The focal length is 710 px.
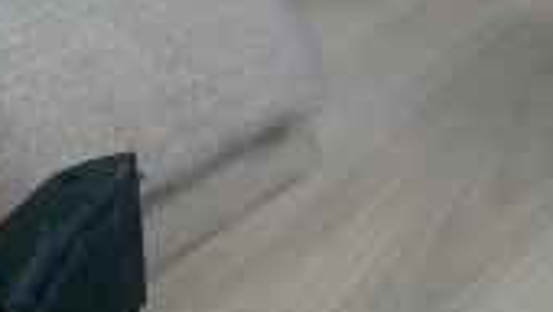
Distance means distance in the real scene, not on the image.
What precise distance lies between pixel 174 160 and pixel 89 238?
0.234 ft

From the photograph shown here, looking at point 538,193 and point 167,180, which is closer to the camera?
point 167,180

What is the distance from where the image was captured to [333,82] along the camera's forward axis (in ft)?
0.708

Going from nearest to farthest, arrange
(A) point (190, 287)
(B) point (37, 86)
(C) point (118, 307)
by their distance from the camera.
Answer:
(C) point (118, 307), (B) point (37, 86), (A) point (190, 287)

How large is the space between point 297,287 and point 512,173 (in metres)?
0.081

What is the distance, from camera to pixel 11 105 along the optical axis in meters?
0.131

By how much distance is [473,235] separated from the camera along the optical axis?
0.188 metres

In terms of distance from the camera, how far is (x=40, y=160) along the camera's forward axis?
12.8 cm

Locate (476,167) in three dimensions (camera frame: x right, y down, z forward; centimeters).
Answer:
(5.9, 0.3, 20.5)

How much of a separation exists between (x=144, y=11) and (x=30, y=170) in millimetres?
47

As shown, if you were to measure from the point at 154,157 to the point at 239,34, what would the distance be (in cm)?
3.9

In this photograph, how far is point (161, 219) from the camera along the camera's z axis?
6.20 inches

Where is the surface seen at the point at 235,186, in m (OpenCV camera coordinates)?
(-0.009, 0.007, 0.171)

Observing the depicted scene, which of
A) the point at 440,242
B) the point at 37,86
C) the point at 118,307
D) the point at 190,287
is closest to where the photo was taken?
the point at 118,307

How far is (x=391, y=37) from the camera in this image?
0.236 meters

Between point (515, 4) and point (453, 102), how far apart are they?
0.071 m

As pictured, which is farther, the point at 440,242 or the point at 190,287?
the point at 440,242

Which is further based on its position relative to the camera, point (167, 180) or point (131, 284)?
point (167, 180)

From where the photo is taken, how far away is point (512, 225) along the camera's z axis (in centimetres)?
19.3

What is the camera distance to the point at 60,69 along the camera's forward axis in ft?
0.476

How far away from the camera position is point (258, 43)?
16.8 cm

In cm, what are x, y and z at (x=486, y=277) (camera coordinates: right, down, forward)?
(5.4, 3.2, 17.9)

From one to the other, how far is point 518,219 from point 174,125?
0.336 ft
